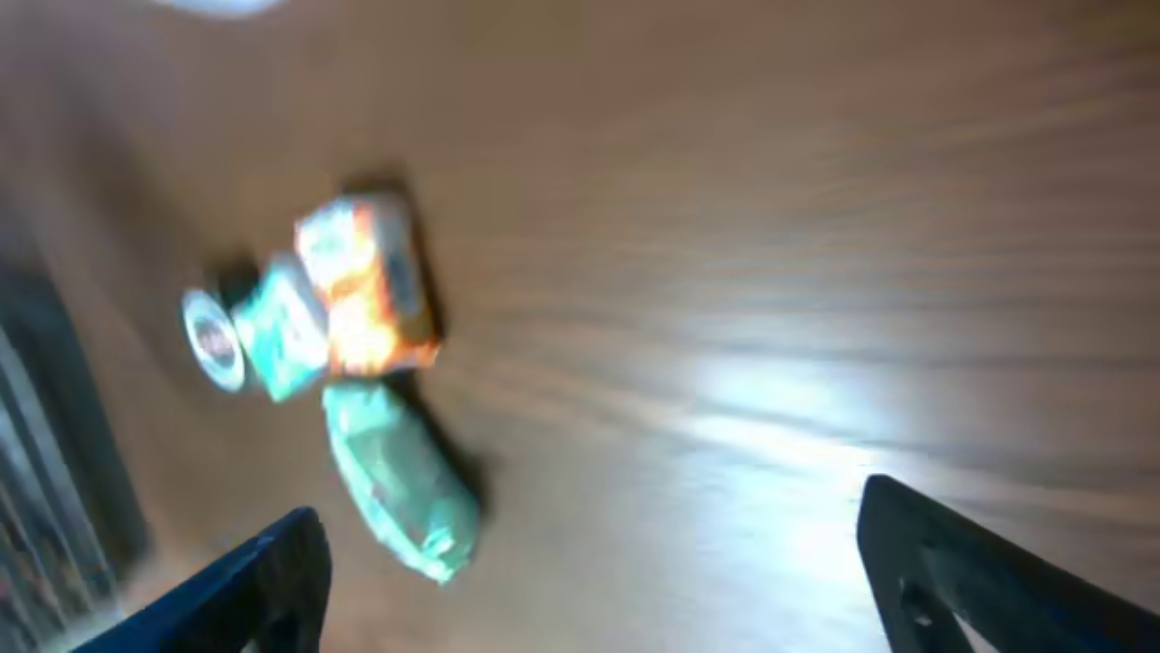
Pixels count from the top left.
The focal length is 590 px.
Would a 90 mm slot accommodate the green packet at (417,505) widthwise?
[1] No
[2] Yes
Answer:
2
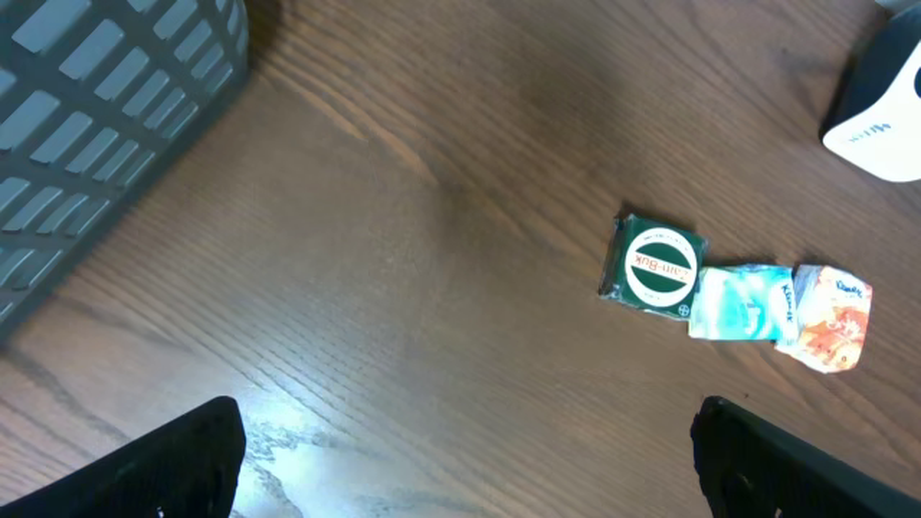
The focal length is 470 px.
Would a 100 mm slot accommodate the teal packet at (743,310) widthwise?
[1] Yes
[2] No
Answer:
1
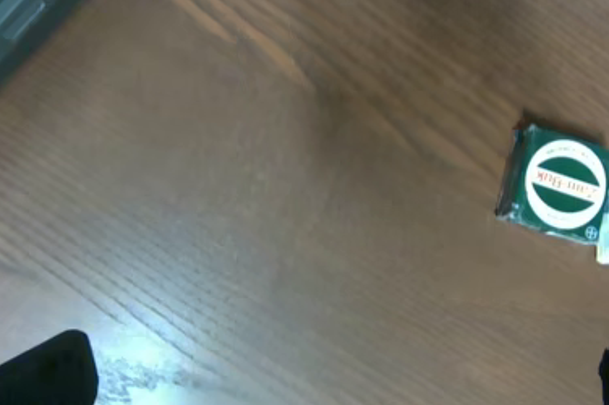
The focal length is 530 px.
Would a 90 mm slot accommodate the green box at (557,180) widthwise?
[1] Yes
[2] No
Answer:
1
